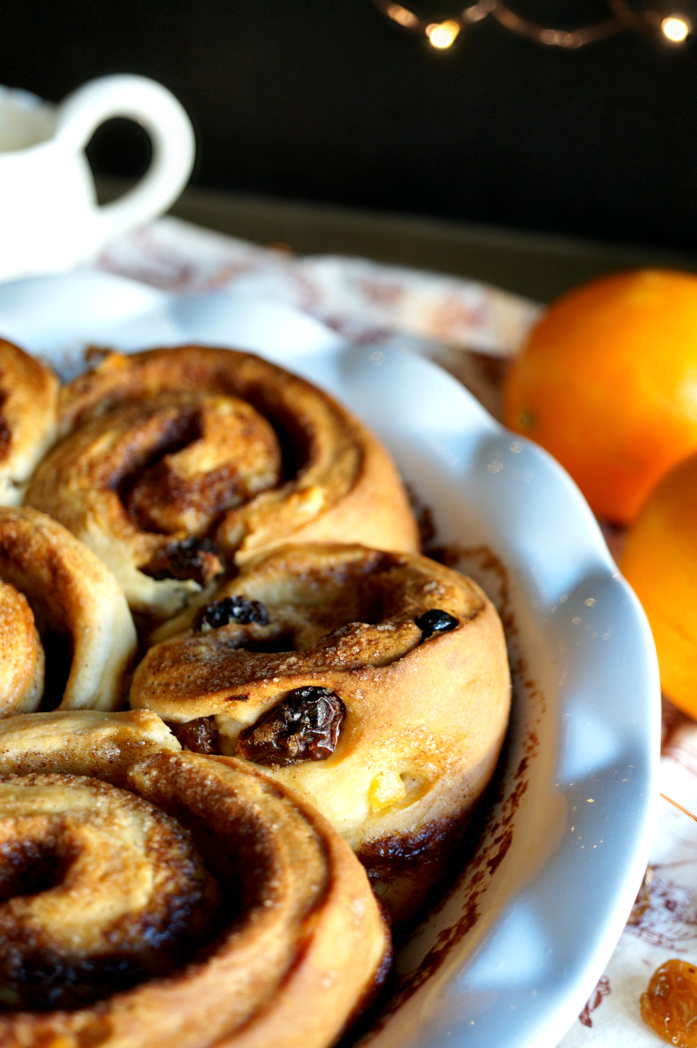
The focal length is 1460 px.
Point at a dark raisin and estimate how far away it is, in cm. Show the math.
Location: (295, 729)
Opposite edges: (240, 756), (343, 704)
Span in pixels = sqrt((343 - 240)^2 + (756 - 704)^2) = 115 px
Physical span ≈ 2.0 cm
Depth = focal length * physical span / span in pixels = 1460 * 2.0 / 115 = 25.4 cm
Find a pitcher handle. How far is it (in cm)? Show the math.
Location: (160, 134)
Opposite edges: (114, 75), (152, 216)
Span in pixels = sqrt((152 - 114)^2 + (216 - 75)^2) = 146 px
Physical span ≈ 4.1 cm
Depth = focal length * physical span / span in pixels = 1460 * 4.1 / 146 = 41.0 cm
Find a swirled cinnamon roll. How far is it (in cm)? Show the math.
Location: (212, 468)
Opposite edges: (42, 462), (397, 478)
Span in pixels = sqrt((397 - 42)^2 + (478 - 462)^2) = 355 px
Physical span ≈ 7.7 cm
Depth = focal length * physical span / span in pixels = 1460 * 7.7 / 355 = 31.7 cm
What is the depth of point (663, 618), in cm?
32.6
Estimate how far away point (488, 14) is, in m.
0.499
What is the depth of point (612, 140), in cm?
53.3
